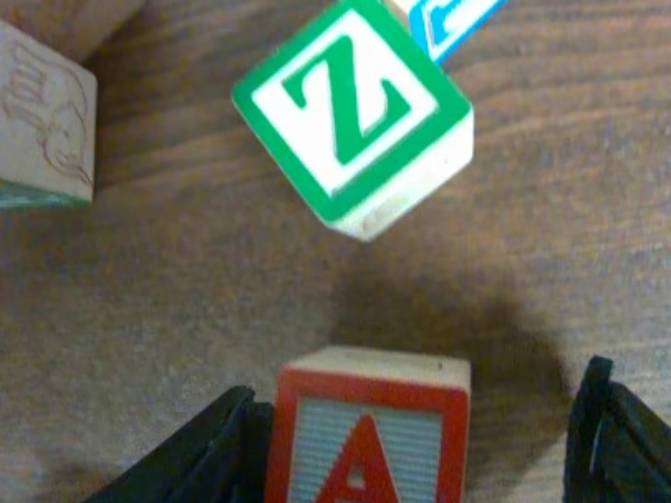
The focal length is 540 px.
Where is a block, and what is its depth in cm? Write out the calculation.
Pixel: (357, 113)
Opposite edges: (286, 175), (430, 60)
Size in pixels = sqrt((430 - 286)**2 + (175 - 60)**2) = 184 px
True size ~ 3.0 cm
Distance from the camera = focal length * true size / size in pixels = 540 * 3.0 / 184 = 8.8 cm
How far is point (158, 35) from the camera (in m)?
0.131
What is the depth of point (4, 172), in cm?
10.2
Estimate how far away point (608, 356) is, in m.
0.107
